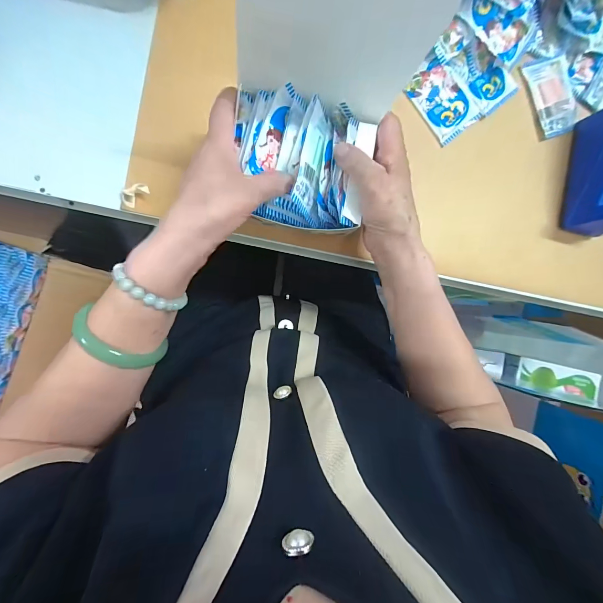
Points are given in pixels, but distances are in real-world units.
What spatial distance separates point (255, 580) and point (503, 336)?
1464mm

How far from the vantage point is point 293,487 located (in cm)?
19.4

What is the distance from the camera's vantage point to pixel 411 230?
27.8 centimetres

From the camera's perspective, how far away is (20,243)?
1.286ft

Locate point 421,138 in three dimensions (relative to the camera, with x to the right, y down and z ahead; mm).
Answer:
(155, -211, 393)

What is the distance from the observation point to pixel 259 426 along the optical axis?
0.232m

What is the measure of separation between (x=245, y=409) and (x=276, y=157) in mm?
222

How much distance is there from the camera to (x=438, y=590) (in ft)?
0.485

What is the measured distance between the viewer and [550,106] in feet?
1.330

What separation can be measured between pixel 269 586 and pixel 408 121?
46.9cm

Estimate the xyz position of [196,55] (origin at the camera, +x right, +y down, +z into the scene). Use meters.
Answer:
(-0.116, -0.271, 0.336)

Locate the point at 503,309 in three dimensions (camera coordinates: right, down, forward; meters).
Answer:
(0.526, 0.021, 0.790)

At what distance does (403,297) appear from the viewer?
31.1 cm

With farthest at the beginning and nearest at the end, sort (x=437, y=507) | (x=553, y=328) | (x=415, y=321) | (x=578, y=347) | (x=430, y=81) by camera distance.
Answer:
(x=578, y=347) > (x=553, y=328) > (x=430, y=81) > (x=415, y=321) > (x=437, y=507)

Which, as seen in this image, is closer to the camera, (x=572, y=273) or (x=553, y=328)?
(x=572, y=273)

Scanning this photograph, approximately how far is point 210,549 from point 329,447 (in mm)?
91

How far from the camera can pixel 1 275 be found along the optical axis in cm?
37.6

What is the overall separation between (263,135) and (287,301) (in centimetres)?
24.4

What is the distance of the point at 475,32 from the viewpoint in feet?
1.183

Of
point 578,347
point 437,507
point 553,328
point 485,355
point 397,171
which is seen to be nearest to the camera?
point 437,507

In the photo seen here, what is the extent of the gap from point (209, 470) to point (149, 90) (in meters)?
0.371

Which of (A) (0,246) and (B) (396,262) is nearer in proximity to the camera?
(B) (396,262)

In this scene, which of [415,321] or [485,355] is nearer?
[415,321]
